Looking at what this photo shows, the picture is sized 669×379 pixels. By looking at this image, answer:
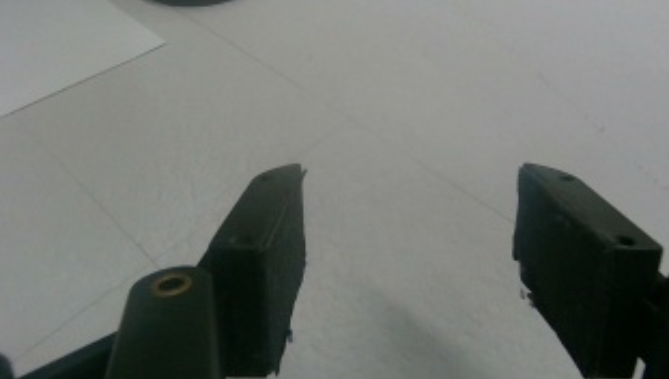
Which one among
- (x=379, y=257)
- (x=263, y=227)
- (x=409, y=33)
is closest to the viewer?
(x=263, y=227)

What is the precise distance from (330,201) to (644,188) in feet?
0.39

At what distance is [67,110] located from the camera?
195mm

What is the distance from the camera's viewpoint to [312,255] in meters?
0.15

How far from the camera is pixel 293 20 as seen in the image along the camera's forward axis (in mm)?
240

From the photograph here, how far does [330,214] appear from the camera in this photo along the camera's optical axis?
163 mm

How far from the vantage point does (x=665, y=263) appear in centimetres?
14.9

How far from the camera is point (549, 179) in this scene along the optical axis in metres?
0.09

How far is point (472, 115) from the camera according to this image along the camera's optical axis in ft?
0.64

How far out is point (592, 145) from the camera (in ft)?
0.61

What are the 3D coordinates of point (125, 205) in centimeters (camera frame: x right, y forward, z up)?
(-7.1, 16.6, -0.5)

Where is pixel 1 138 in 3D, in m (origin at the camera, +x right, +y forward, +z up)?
(-0.126, 0.185, 0.019)

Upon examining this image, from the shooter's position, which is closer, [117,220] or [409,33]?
[117,220]

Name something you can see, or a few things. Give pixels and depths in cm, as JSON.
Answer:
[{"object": "paper", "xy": [1, 50], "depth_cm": 21.9}]

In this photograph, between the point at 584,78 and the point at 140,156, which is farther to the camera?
the point at 584,78

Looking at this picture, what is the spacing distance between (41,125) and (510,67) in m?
0.20

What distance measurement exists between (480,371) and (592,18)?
0.709 ft

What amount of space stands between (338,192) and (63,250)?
9.0cm
